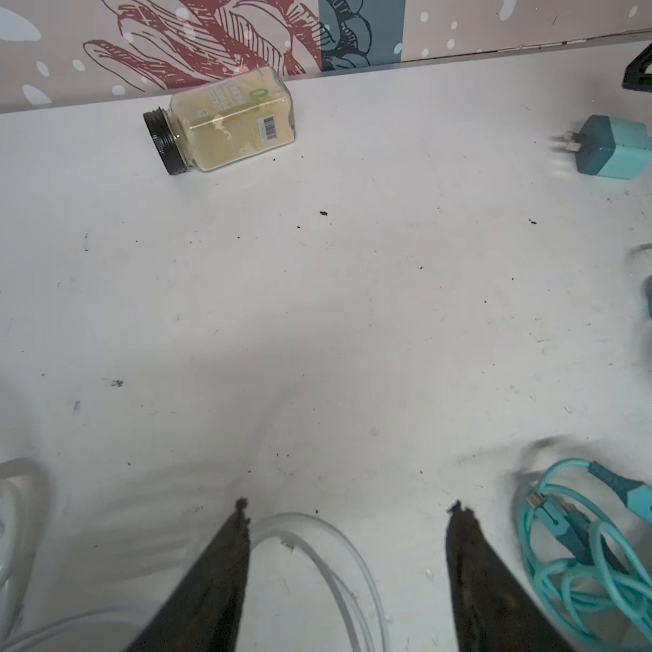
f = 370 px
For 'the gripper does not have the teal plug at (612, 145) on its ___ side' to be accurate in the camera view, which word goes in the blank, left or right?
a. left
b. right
a.
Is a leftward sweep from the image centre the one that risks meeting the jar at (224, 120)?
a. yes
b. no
a.
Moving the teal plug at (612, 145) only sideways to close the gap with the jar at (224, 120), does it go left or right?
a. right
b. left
b.
